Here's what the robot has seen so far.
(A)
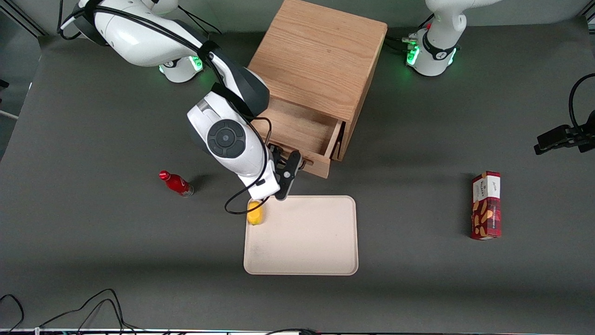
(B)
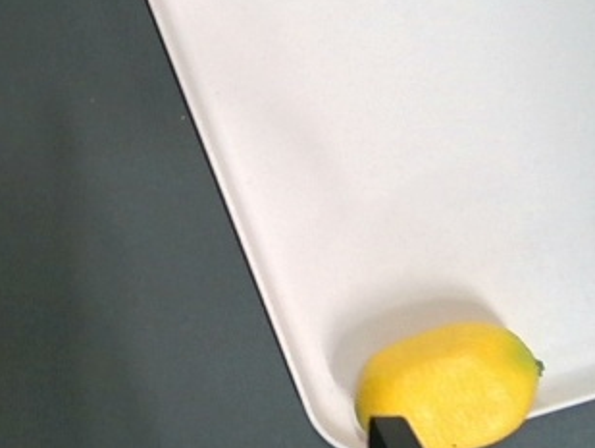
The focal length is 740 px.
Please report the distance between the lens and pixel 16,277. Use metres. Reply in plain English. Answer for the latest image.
Approximately 0.380 metres.
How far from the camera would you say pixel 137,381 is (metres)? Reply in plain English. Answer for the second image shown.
It's about 0.388 metres away.
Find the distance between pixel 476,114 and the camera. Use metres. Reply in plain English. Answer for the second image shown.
Roughly 0.362 metres.
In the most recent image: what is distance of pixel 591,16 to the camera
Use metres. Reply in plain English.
0.354 metres, roughly.
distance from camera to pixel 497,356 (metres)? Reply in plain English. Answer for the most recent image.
Its depth is about 0.343 metres.
